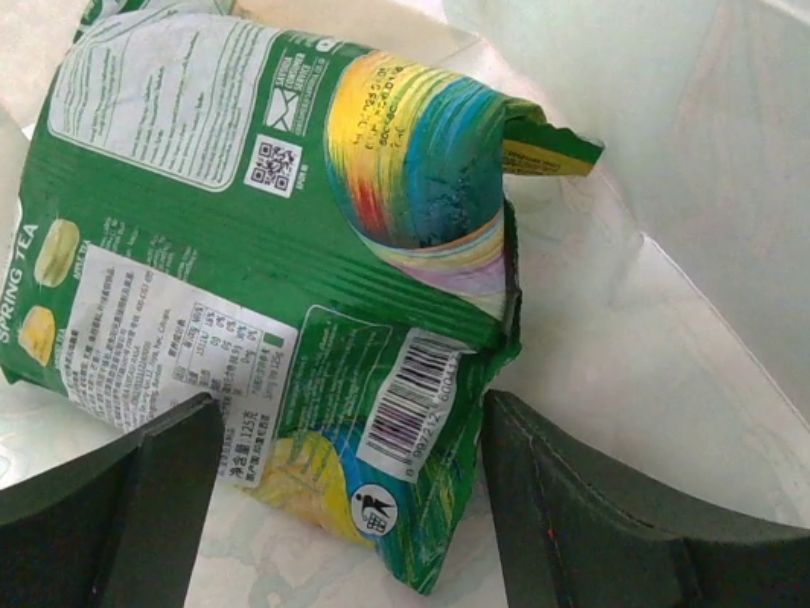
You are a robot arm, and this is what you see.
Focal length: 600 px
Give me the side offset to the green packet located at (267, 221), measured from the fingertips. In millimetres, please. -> 18 millimetres to the left
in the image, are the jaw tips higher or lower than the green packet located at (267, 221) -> lower
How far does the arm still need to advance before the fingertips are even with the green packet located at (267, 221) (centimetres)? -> about 2.5 centimetres
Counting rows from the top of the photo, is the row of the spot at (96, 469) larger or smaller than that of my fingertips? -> larger
